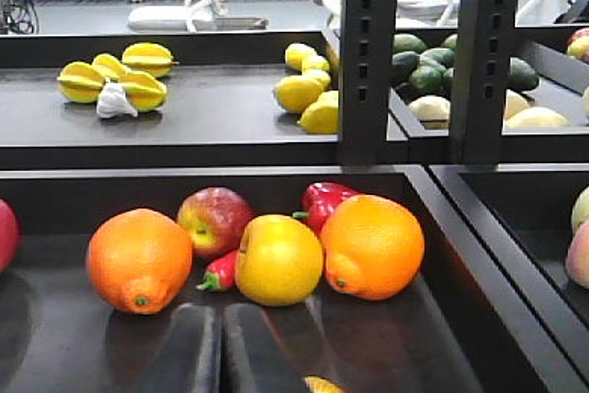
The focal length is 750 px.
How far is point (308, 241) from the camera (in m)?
0.671
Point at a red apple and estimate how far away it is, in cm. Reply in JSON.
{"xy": [215, 213], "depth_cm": 73.9}
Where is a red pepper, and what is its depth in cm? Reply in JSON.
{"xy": [218, 274], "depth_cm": 70.8}
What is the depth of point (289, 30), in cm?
155.4
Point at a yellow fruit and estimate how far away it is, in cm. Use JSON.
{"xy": [278, 266], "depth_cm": 65.4}
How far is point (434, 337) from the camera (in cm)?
64.2
